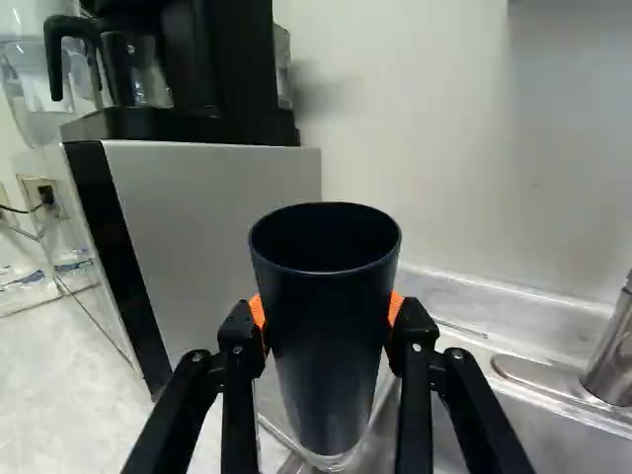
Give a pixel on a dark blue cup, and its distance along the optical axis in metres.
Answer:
[326, 365], 0.113 metres

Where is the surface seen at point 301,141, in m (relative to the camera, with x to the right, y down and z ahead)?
(-0.057, -0.254, 0.564)

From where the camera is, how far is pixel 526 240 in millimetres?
384

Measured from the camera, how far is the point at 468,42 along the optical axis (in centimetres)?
35.0

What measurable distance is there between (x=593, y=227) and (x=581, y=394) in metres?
0.23

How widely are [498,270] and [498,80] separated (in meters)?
0.30

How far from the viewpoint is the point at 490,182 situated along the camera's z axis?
389 millimetres

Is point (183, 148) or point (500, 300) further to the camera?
point (500, 300)

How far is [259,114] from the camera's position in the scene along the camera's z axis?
362mm

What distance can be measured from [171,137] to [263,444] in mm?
367

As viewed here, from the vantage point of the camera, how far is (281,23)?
0.50 metres

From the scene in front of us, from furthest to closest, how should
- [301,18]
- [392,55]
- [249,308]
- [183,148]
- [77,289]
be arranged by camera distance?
[77,289] → [301,18] → [392,55] → [183,148] → [249,308]

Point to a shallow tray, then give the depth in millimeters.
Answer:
(278, 419), 285 millimeters

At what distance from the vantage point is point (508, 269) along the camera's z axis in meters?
0.41

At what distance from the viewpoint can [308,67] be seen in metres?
0.50

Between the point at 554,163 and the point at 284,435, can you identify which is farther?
the point at 554,163

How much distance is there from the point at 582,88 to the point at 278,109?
436mm

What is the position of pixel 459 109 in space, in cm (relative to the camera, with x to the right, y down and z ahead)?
(21.9, -22.7, 38.2)

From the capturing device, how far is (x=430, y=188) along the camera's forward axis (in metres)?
0.44
